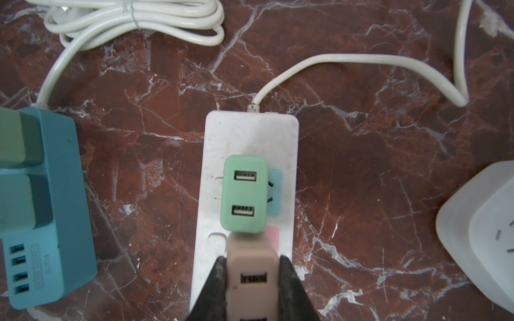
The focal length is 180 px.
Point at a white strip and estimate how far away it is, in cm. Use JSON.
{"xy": [250, 133], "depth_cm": 14.9}
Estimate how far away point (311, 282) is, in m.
0.17
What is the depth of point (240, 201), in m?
0.10
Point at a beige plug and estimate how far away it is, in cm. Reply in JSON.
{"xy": [252, 250], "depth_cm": 8.6}
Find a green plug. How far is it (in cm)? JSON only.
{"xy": [244, 194], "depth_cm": 10.0}
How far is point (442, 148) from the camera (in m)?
0.17
